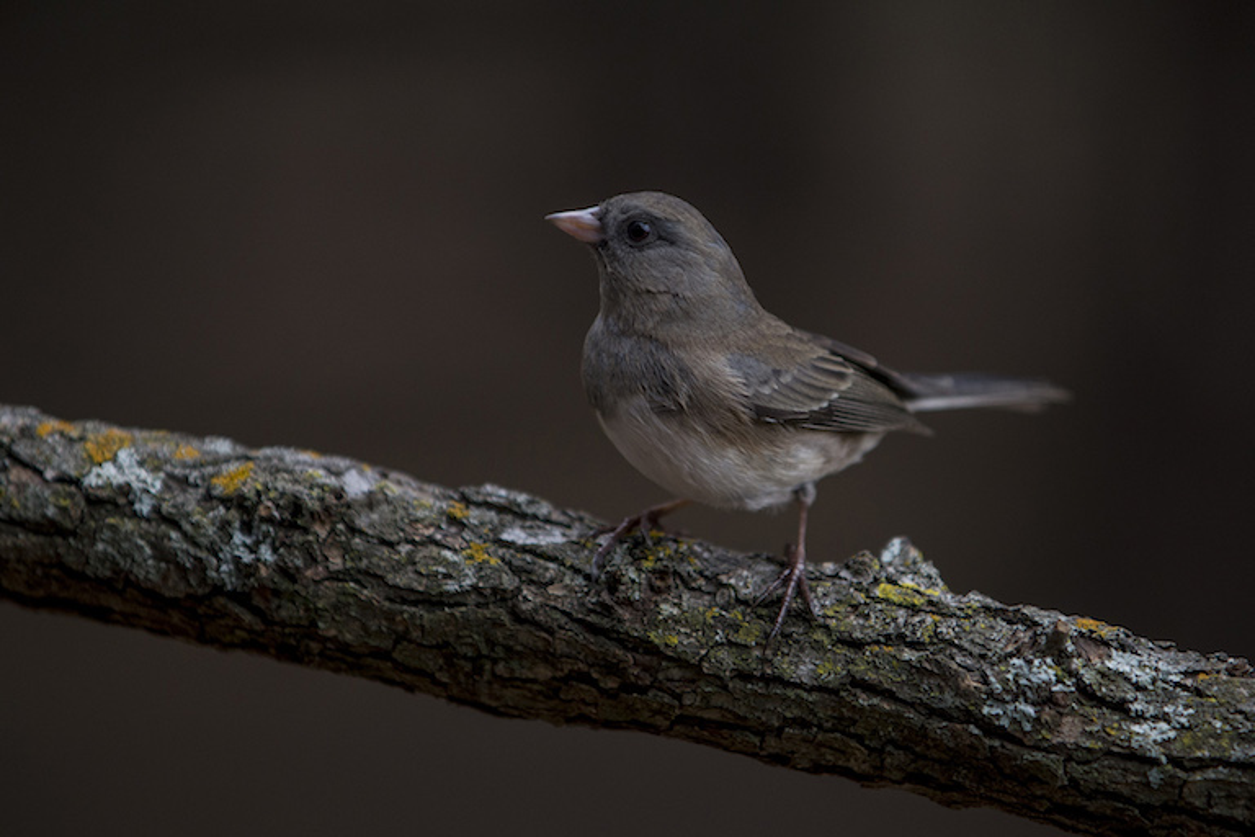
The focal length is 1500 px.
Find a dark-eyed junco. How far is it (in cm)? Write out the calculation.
Position in the image: (734, 378)
Endpoints: (548, 216), (866, 452)
Apparent size = √((866 − 548)² + (452 − 216)²) = 396 px
Real size ≈ 10.1 cm
Distance = focal length × real size / apparent size = 1500 × 10.1 / 396 = 38.3 cm
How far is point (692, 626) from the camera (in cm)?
34.9
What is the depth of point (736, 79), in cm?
52.3
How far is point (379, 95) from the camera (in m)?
0.526
